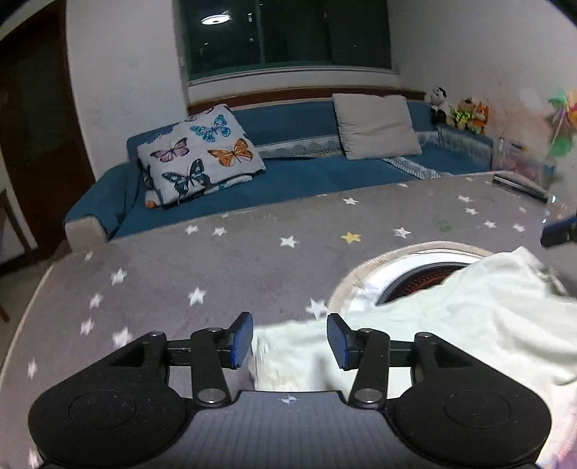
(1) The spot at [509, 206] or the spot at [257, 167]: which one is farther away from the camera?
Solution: the spot at [257, 167]
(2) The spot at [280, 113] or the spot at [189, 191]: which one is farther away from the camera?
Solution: the spot at [280, 113]
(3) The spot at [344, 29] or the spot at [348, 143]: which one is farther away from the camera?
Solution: the spot at [344, 29]
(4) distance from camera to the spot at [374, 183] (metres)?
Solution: 1.28 m
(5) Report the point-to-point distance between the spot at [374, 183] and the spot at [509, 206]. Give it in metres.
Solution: 0.91 m
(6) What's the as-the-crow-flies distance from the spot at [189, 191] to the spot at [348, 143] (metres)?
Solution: 1.04 m
